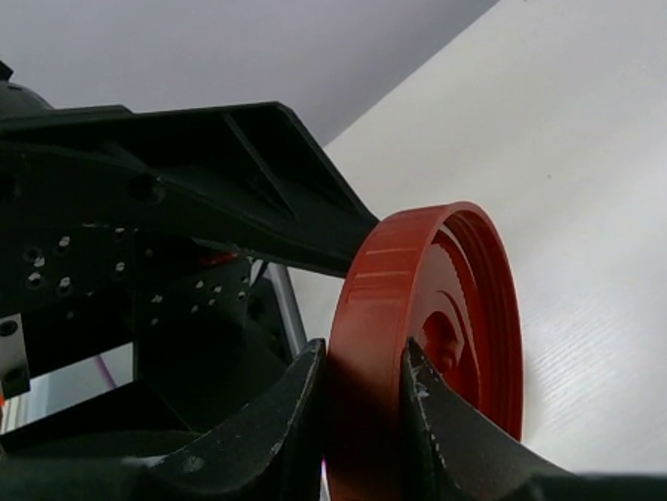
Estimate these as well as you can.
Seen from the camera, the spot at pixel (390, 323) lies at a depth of 5.2 inches.
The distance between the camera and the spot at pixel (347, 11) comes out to 28.9 inches.
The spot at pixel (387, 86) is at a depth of 32.3 inches.
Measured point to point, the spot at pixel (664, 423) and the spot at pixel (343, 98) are 23.3 inches apart.
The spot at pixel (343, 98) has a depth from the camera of 32.2 inches.
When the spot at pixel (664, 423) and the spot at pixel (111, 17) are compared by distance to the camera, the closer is the spot at pixel (664, 423).
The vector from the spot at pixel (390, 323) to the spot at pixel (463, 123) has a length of 21.4 inches.
